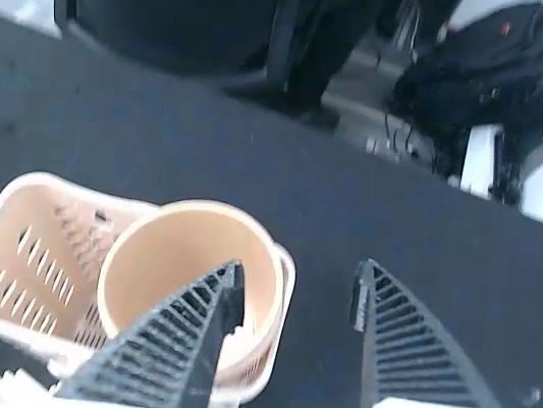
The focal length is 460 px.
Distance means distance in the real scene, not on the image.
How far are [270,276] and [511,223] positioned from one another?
12.36 inches

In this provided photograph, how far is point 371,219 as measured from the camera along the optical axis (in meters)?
0.413

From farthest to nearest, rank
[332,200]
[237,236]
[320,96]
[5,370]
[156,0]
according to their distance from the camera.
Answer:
[320,96] → [156,0] → [332,200] → [5,370] → [237,236]

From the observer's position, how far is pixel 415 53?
3.490ft

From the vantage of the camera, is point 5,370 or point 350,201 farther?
point 350,201

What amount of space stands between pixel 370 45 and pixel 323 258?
83.6cm

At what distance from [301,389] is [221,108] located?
10.24 inches

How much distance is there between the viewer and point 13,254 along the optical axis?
0.765ft

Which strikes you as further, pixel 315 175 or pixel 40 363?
pixel 315 175

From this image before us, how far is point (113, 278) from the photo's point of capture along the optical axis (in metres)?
0.197

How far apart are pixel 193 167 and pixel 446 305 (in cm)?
24.7

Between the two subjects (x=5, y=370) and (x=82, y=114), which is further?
(x=82, y=114)

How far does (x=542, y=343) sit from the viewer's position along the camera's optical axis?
382 millimetres

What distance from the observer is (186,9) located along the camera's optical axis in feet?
2.074

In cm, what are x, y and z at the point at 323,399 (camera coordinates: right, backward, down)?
(3.9, -34.7, 14.5)

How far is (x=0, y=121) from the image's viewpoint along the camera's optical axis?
41.5 centimetres

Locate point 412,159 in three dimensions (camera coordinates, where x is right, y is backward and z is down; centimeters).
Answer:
(29.5, -97.0, -9.3)

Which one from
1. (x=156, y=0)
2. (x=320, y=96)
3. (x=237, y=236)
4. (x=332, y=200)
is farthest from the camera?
(x=320, y=96)

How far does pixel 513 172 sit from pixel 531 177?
1.27 inches

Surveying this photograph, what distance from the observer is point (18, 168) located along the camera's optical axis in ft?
1.300

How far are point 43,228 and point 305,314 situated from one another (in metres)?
0.208

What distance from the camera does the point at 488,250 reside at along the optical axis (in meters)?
0.413

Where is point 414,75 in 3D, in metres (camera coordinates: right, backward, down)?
(0.295, -0.957, -0.265)
